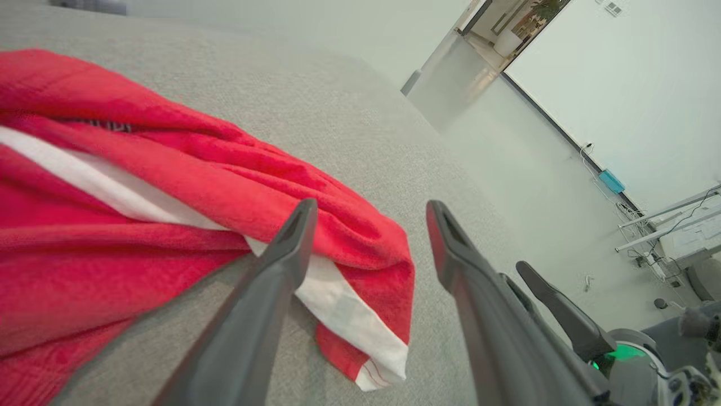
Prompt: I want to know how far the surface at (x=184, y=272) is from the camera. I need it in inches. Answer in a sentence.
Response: The surface at (x=184, y=272) sits 5.0 inches from the camera.

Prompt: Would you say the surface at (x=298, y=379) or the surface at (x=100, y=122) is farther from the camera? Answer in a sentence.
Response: Of the surface at (x=298, y=379) and the surface at (x=100, y=122), the more remote from the camera is the surface at (x=298, y=379).

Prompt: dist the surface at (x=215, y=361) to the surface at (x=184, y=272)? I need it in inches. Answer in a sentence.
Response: A straight line from the surface at (x=215, y=361) to the surface at (x=184, y=272) would be 3.6 inches long.

